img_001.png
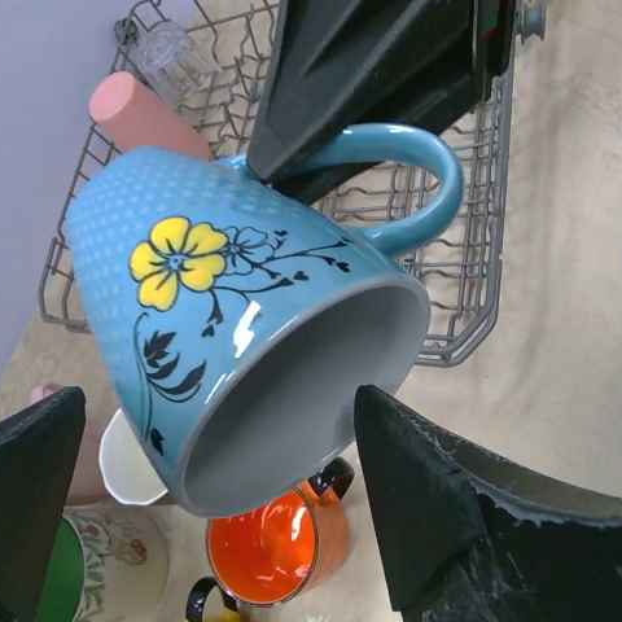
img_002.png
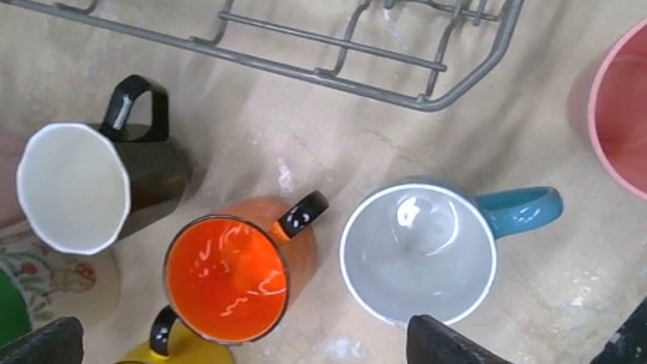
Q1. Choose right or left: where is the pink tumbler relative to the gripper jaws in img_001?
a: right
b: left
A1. b

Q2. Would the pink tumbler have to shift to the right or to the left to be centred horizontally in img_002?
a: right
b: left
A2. b

